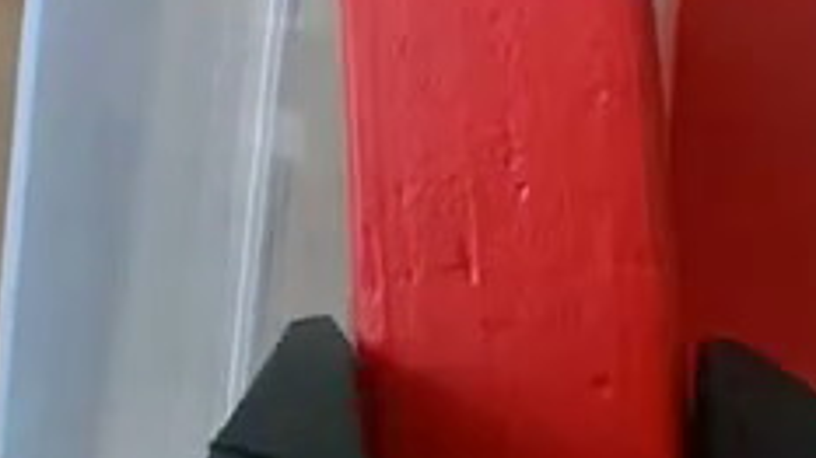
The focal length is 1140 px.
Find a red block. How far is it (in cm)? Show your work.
Position in the image: (509, 190)
Edges: (359, 344), (673, 318)
Size in the image = √((673 − 359)² + (344 − 318)²) = 315 px
Actual size ≈ 2.5 cm
Depth = focal length × actual size / size in the image = 1140 × 2.5 / 315 = 9.0 cm
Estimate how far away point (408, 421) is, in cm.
8.9
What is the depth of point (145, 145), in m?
0.152
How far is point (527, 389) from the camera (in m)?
0.089
